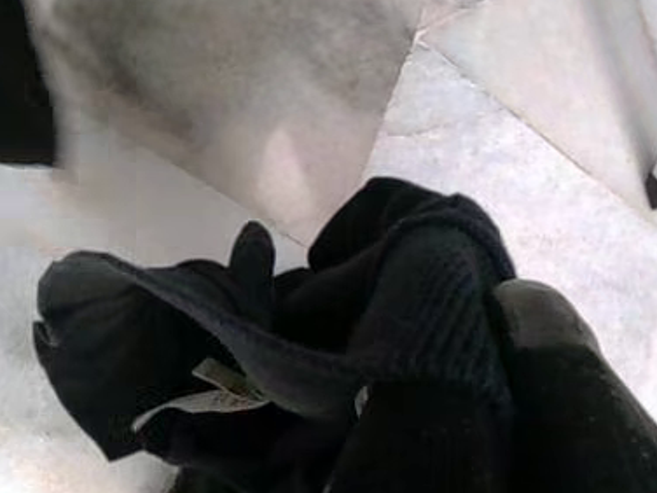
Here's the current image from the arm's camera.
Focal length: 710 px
Estimate the distance from the camera to pixel 518,343.
[A] 4.6 centimetres
[B] 6.9 centimetres
B
Depth check: is pixel 645,437 in front of pixel 628,72 from the camera's point of view?
[A] Yes
[B] No
A
Which one is more in the foreground, pixel 567,154 or pixel 505,343?
[A] pixel 567,154
[B] pixel 505,343
B
Estimate how far pixel 628,72 lies from pixel 505,343 in the physical scene.
[A] 66.7 centimetres
[B] 16.6 centimetres
[C] 33.3 centimetres
[D] 8.3 centimetres
A
depth from camera for pixel 180,238
[A] 127.8 centimetres
[B] 59.6 centimetres
B
Camera distance of pixel 402,231?
[A] 5.2 centimetres
[B] 9.0 centimetres
B
